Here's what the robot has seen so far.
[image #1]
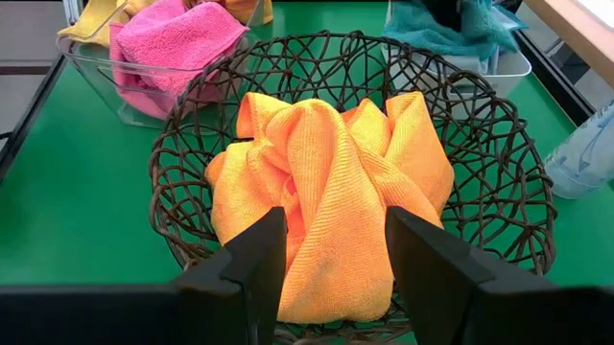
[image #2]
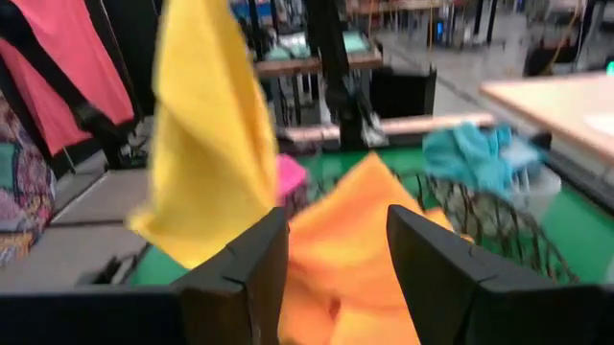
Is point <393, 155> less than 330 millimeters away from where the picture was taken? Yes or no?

No

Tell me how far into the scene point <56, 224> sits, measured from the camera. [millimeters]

Roughly 2367 millimeters.

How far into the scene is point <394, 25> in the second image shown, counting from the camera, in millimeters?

Somewhere near 5289 millimeters.

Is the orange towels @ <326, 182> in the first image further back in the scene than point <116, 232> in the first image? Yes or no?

No

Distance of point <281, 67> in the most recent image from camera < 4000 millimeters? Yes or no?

Yes

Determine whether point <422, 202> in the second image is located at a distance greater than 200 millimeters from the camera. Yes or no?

Yes

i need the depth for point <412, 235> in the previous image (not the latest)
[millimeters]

Approximately 85 millimeters.

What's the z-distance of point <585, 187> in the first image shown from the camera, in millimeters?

Depth: 341 millimeters.

